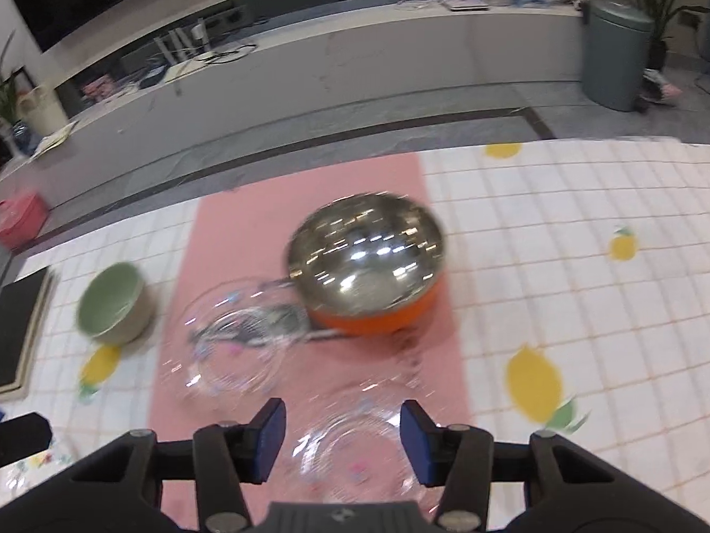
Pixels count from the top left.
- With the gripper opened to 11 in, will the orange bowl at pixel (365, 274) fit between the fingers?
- yes
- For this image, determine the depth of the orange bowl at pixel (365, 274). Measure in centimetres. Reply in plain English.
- The orange bowl at pixel (365, 274) sits 33.4 cm from the camera.
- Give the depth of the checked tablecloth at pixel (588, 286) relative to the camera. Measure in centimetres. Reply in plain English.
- Looking through the camera, the checked tablecloth at pixel (588, 286) is about 32.0 cm away.
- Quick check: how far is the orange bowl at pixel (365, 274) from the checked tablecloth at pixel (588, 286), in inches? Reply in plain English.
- A string stretched from the orange bowl at pixel (365, 274) to the checked tablecloth at pixel (588, 286) would measure 8.2 in.
